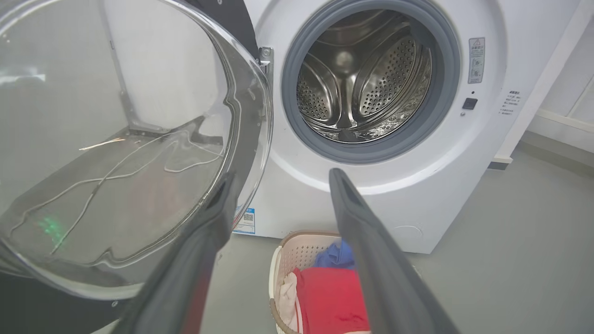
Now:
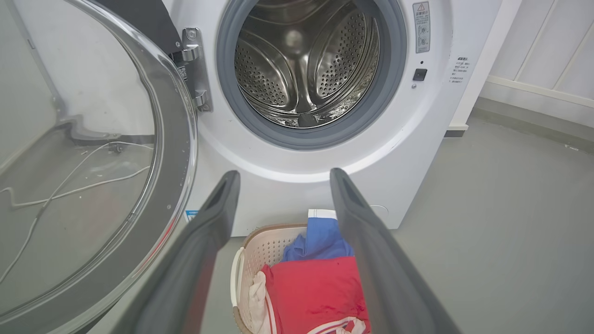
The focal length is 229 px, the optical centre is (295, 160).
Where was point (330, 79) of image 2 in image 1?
[373, 99]
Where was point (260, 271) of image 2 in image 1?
[291, 272]
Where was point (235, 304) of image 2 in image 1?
[272, 296]
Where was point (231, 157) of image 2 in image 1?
[280, 162]
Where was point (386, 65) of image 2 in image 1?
[437, 92]
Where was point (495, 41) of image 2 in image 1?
[548, 75]
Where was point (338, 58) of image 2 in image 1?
[384, 80]
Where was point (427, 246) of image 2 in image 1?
[459, 276]
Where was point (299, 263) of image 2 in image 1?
[331, 270]
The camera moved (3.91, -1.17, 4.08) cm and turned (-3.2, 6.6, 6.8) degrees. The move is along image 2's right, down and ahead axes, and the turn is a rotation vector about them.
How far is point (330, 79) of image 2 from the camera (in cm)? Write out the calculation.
In image 1: (373, 99)
Lens distortion: small
Corrected for the turn = (373, 99) rotated by (3.2, -6.6, -6.8) degrees = (337, 80)
Shift in x = 337 - 330 = 7 px, too small to triangulate
Depth by eye ~ 80.8 cm
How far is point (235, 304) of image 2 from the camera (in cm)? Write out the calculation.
In image 1: (272, 296)
Lens distortion: small
Corrected for the turn = (272, 296) rotated by (3.2, -6.6, -6.8) degrees = (262, 284)
Shift in x = 262 - 235 = 27 px
Pixels from centre = 262 - 295 = -33 px
Depth = (focal length * move right - pixels from centre * move ahead) / shift = (229 * 3.91 - (-33) * 4.08) / 27 = (895.39 - (-134.64)) / 27 = 1030.03 / 27 = 38.1 cm
